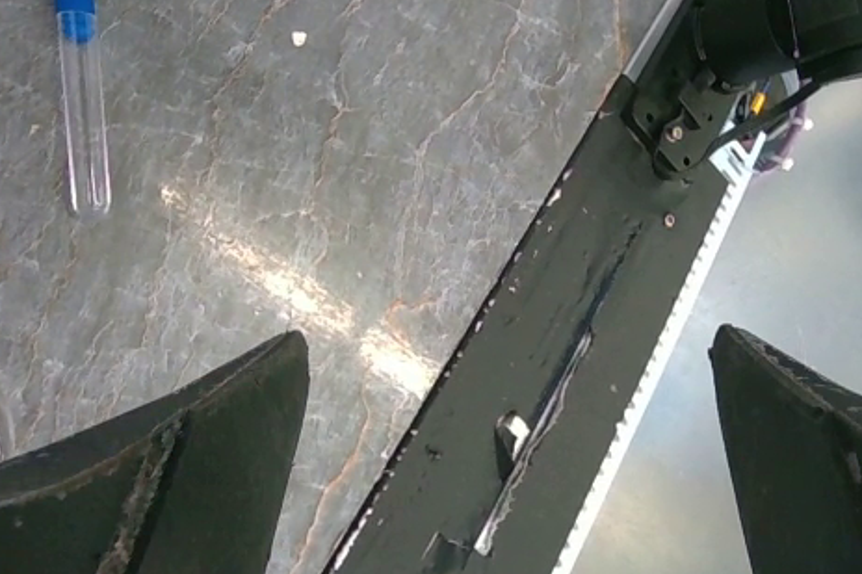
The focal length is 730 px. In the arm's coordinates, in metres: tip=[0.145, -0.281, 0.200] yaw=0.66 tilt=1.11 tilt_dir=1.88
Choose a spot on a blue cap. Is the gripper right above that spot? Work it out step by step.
Blue cap: pixel (71, 0)
Spot straight below the gripper: (252, 344)
Gap right in the image ≈ -0.075 m
Gap up in the image ≈ 0.125 m
Image right, in the arm's axes = (cos(yaw), sin(yaw)) = (cos(0.66), sin(0.66)) = (0.790, 0.613)
Image up, in the arm's axes = (-sin(yaw), cos(yaw)) = (-0.613, 0.790)
Move = gap right × image right + gap up × image up = -0.075 × (0.790, 0.613) + 0.125 × (-0.613, 0.790) = (-0.136, 0.053) m
Target = tip + move = (0.145, -0.281) + (-0.136, 0.053) = (0.009, -0.228) m
Length of the move = √((-0.136)² + 0.053²) = 0.146 m
Lined up (within 0.02 m)? 0.146 ≥ 0.02, so no
